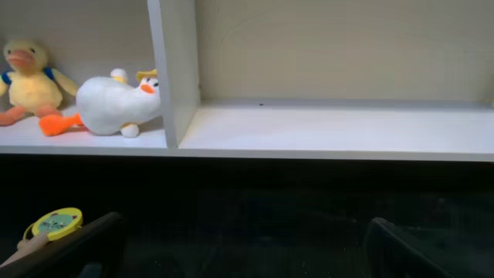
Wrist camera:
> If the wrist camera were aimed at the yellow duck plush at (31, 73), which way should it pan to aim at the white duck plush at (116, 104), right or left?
right
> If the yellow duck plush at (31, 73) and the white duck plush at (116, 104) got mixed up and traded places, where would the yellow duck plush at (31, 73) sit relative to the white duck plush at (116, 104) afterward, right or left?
right
